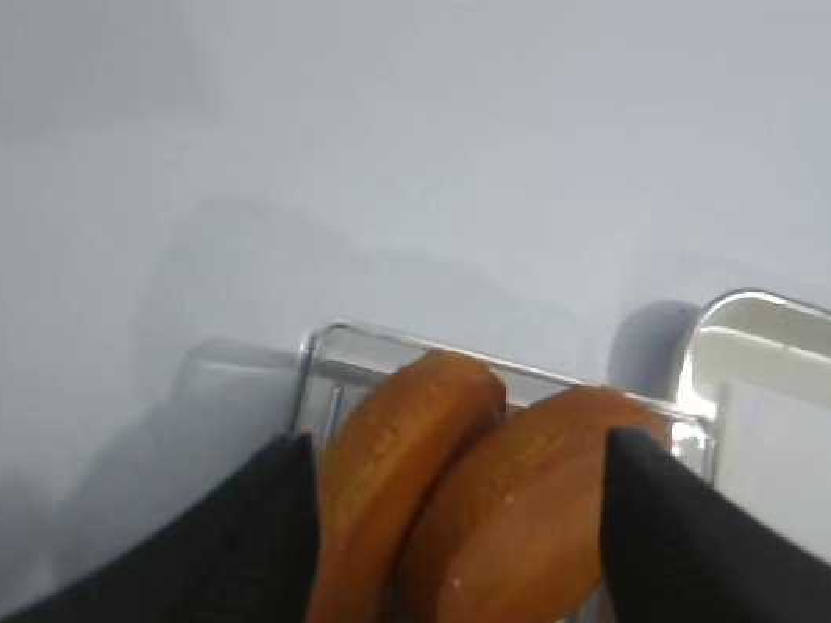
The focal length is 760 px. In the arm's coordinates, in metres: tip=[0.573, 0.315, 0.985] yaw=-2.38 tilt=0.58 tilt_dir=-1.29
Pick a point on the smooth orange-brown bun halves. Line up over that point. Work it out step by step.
Smooth orange-brown bun halves: pixel (466, 523)
Going straight down, the gripper lands at: (381, 492)
Offset right in the picture: about 0.026 m
Offset up in the picture: about -0.009 m
Picture right, in the arm's axes = (cos(yaw), sin(yaw)) = (cos(-2.38), sin(-2.38)) = (-0.724, -0.690)
Picture up, in the arm's axes = (-sin(yaw), cos(yaw)) = (0.690, -0.724)
Move = offset right * picture right + offset up * picture up = 0.026 * (-0.724, -0.690) + (-0.009) * (0.690, -0.724) = (-0.025, -0.011) m
New position = tip + move = (0.573, 0.315) + (-0.025, -0.011) = (0.548, 0.304) m
Distance to move = sqrt((-0.025)^2 + (-0.011)^2) = 0.027 m
Lined up before the move (within 0.02 m)? 0.027 >= 0.02, so no
